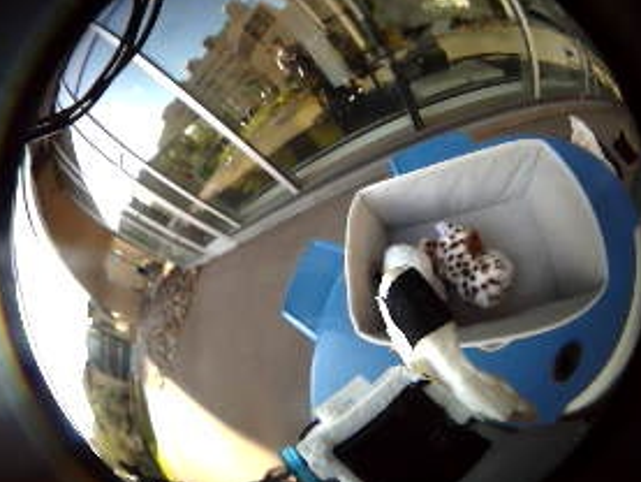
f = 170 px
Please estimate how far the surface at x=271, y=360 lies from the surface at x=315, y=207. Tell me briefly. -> Going straight from the surface at x=271, y=360 to the surface at x=315, y=207 covers 59.7 inches.
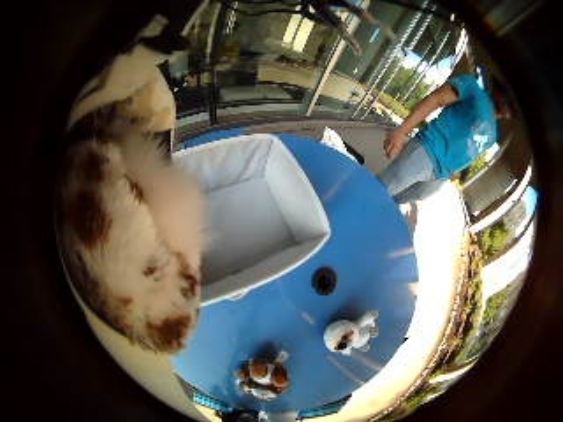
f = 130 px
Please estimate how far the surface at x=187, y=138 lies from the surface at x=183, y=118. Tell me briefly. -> Going straight from the surface at x=187, y=138 to the surface at x=183, y=118 covers 11.2 inches.
